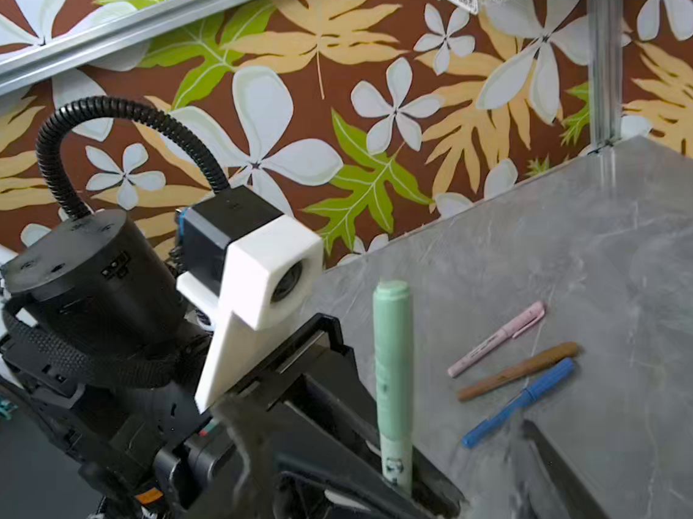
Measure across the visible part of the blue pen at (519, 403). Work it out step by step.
Real size ≈ 13.7 cm
Endpoints: (464, 446), (574, 361)
Apparent size = √((574 - 464)² + (446 - 361)²) = 139 px
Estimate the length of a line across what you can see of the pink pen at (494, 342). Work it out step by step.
Real size ≈ 13.6 cm
Endpoints: (450, 376), (544, 306)
Apparent size = √((544 - 450)² + (376 - 306)²) = 117 px
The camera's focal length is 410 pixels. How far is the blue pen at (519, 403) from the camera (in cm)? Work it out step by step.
Distance from the camera = focal length · real size / apparent size = 410 · 13.7 / 139 = 40.4 cm
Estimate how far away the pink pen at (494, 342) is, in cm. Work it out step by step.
Distance from the camera = focal length · real size / apparent size = 410 · 13.6 / 117 = 47.7 cm
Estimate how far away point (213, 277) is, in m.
0.157
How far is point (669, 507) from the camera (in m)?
0.322
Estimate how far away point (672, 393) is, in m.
0.385
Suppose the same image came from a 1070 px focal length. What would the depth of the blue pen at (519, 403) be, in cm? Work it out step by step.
Distance from the camera = focal length · real size / apparent size = 1070 · 13.7 / 139 = 105.5 cm
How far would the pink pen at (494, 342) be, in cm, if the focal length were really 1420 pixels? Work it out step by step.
Distance from the camera = focal length · real size / apparent size = 1420 · 13.6 / 117 = 165.1 cm
